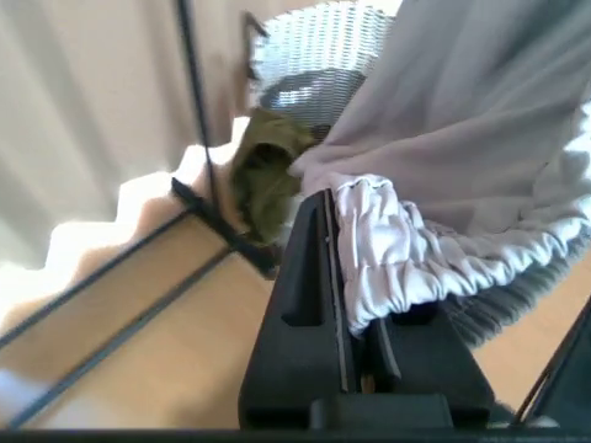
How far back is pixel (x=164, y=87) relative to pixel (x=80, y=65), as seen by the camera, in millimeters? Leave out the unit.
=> 158
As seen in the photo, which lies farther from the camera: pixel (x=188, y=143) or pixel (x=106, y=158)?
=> pixel (x=188, y=143)
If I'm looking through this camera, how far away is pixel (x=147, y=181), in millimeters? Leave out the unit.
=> 1034
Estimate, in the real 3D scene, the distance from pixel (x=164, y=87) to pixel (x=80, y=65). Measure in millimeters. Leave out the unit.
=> 187
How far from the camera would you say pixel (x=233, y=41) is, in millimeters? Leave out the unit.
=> 965
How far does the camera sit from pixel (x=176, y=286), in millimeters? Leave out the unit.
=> 929
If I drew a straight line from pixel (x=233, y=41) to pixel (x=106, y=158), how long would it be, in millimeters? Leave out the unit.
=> 400
